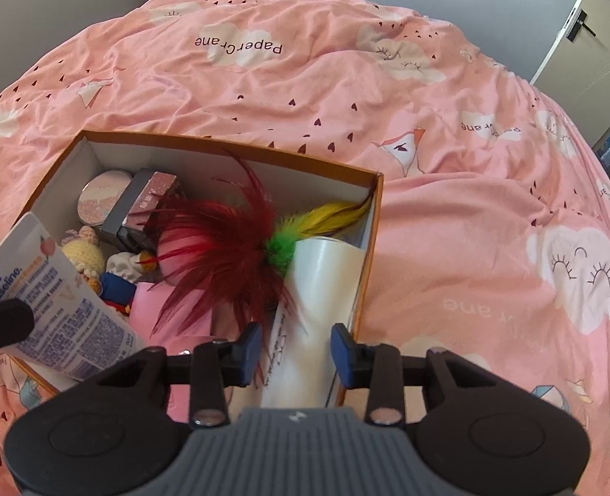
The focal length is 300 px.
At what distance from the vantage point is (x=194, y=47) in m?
0.44

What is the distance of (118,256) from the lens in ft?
0.73

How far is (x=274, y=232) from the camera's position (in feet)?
0.71

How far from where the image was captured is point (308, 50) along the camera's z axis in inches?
19.00

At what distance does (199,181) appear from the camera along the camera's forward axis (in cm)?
25.0

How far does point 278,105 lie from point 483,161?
0.34m

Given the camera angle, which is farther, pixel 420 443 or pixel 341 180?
pixel 341 180

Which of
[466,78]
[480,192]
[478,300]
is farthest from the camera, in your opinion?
[466,78]

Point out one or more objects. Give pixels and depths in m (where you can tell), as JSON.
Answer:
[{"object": "orange-rimmed cardboard box", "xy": [230, 147], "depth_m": 0.216}, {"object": "white Vaseline tube", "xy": [58, 306], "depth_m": 0.099}, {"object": "white cylinder", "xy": [315, 306]}, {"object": "crocheted doll", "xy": [88, 257], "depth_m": 0.215}]

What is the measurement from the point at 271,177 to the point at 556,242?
417mm

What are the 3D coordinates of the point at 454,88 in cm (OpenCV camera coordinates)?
(33.7, -36.1, 55.1)

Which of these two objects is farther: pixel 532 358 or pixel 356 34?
pixel 356 34

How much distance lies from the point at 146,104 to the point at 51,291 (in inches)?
15.12

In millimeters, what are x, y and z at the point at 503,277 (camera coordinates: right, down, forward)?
(222, 31, 285)

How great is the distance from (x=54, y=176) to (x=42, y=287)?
0.670 feet

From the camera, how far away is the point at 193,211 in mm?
215

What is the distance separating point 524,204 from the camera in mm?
355

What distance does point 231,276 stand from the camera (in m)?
0.20
